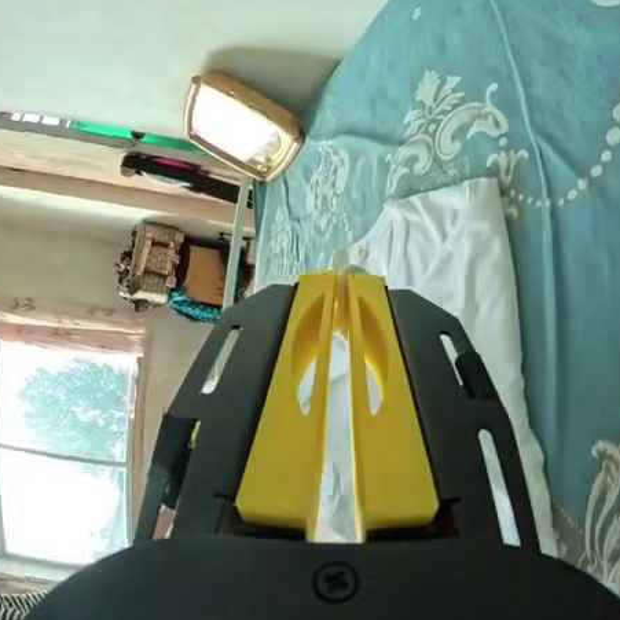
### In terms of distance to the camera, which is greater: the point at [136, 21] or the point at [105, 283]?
the point at [105, 283]

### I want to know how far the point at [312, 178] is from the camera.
about 39.3 inches

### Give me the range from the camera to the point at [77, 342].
about 127.8 inches

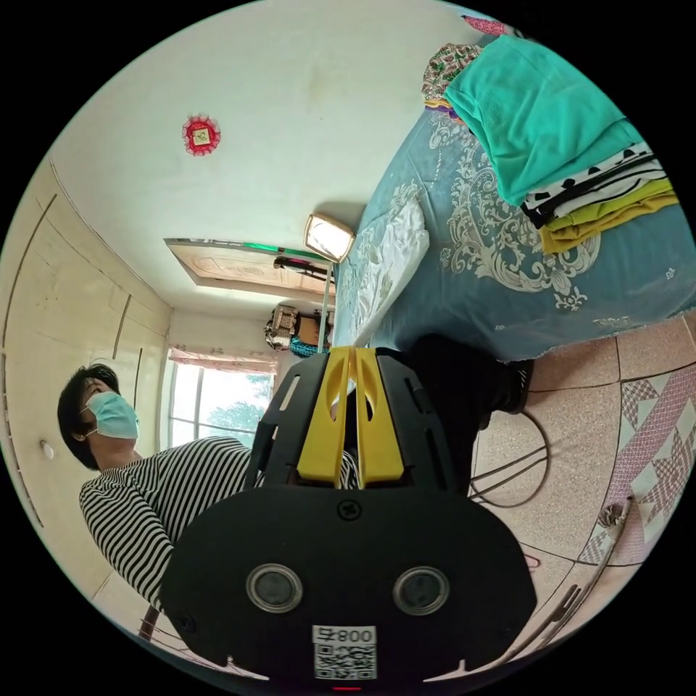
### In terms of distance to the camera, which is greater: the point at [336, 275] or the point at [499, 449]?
the point at [336, 275]

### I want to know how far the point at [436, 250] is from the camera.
about 19.1 inches

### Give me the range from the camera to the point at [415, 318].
about 21.7 inches

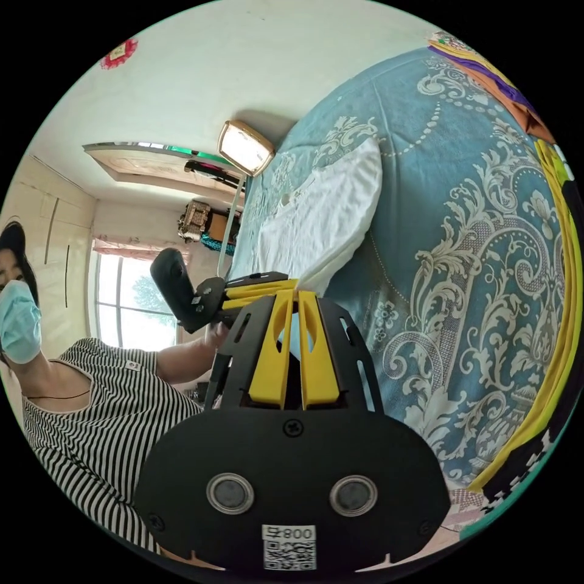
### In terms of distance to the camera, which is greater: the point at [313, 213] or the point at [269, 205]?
the point at [269, 205]

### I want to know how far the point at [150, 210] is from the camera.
about 92.7 inches

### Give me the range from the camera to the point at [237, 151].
about 35.8 inches

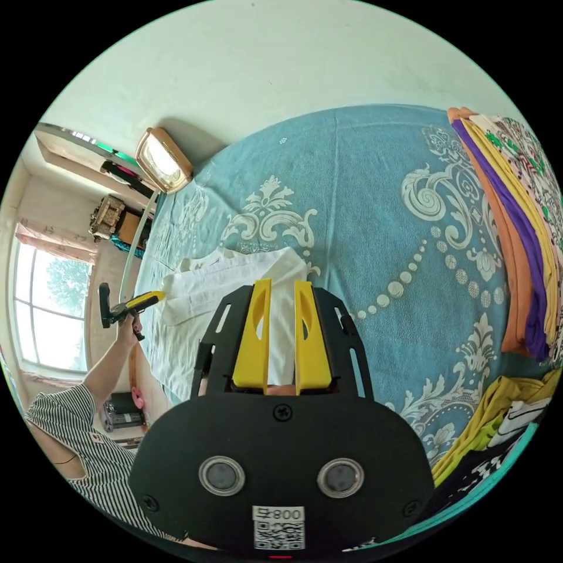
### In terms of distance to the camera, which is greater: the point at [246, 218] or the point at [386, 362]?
the point at [246, 218]

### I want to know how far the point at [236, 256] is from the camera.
about 14.1 inches

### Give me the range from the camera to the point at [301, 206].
about 11.7 inches

